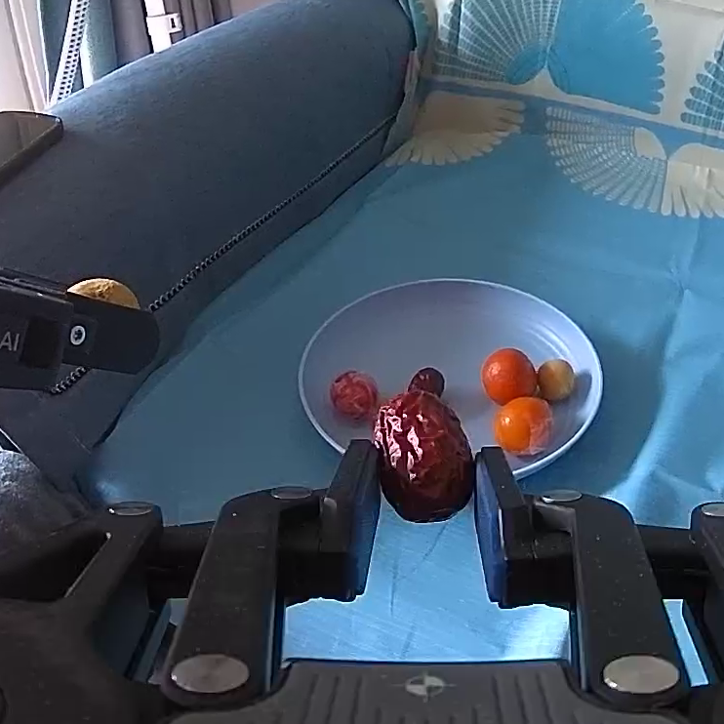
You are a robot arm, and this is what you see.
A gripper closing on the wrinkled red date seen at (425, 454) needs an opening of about 0.7 inches.
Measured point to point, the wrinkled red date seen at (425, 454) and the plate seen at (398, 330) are 15.4 inches apart.
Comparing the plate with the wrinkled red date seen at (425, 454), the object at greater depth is the plate.
